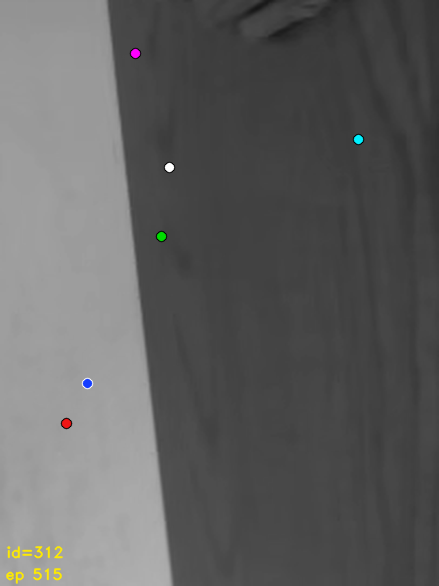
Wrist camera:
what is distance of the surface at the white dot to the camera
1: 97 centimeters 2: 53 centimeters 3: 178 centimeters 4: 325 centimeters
2
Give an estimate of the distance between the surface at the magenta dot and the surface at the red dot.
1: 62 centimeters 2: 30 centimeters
2
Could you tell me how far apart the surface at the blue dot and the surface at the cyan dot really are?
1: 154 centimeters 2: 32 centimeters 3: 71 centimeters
2
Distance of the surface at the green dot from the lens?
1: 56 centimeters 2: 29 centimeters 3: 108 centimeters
1
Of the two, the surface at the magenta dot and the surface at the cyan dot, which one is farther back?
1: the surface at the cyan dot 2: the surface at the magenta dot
2
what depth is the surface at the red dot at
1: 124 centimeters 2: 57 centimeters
2
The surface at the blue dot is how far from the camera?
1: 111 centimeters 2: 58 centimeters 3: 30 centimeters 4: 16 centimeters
2
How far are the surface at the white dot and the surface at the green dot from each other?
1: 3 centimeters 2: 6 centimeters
2
